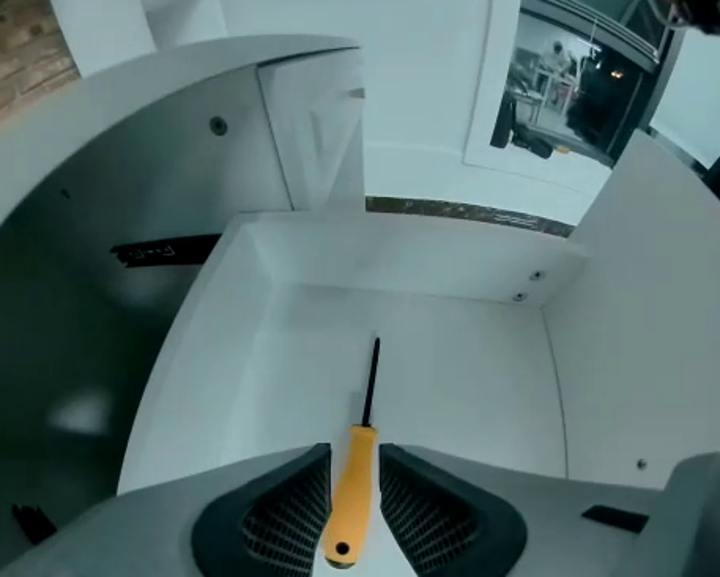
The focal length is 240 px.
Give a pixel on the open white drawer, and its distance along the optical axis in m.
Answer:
(481, 385), 0.182 m

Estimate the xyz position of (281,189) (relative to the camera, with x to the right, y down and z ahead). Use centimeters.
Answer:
(-6.3, -8.1, 18.5)

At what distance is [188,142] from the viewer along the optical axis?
0.479 ft

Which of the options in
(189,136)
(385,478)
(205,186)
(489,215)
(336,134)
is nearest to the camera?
(385,478)

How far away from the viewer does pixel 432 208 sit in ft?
3.727

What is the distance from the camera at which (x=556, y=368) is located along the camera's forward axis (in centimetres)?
18.5

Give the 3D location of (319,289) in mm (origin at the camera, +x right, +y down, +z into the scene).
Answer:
(-39, 0, 228)

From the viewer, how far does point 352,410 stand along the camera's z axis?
0.558 ft

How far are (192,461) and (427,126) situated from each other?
1.133 meters

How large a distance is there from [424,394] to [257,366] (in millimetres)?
145

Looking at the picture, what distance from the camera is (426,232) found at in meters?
0.177

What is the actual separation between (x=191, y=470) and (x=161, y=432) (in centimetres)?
4.3

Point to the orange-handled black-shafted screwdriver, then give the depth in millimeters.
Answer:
(358,457), 143 millimeters

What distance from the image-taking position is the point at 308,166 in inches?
7.55

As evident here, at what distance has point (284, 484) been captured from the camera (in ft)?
0.202

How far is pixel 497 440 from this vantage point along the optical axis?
156mm

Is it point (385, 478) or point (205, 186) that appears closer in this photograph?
point (385, 478)
